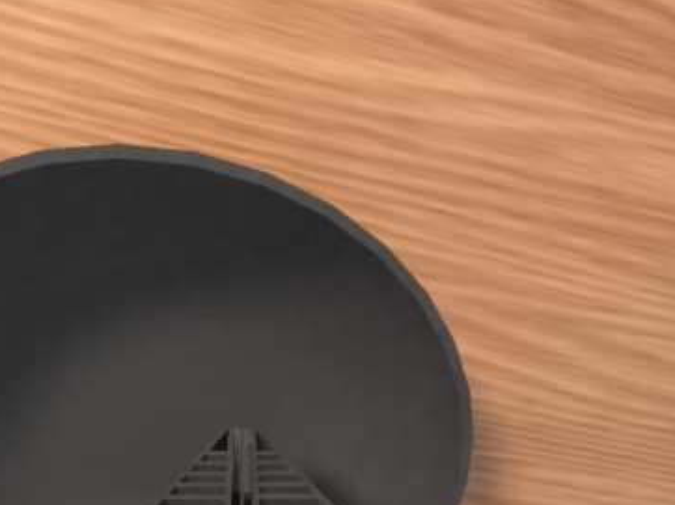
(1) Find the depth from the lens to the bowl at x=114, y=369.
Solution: 16.4cm
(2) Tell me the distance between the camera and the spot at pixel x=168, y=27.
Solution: 14.5cm
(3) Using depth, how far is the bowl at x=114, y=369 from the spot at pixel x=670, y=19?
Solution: 20.0cm
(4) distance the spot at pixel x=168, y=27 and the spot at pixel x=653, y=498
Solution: 26.7cm
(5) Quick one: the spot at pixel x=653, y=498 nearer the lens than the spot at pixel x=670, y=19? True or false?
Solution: false
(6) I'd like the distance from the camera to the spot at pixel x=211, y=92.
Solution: 15.2cm
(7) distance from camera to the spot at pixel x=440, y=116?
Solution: 16.9cm
